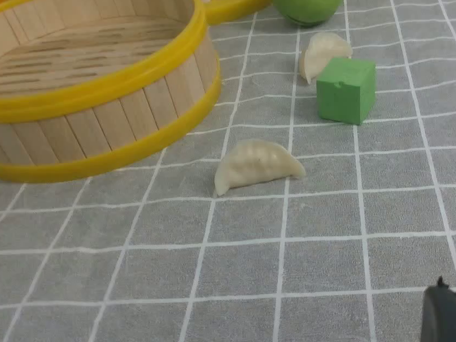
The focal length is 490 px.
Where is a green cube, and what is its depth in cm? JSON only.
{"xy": [347, 77], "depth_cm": 35.6}
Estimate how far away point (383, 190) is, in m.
0.317
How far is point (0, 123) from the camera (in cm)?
32.7
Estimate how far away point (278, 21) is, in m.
0.517
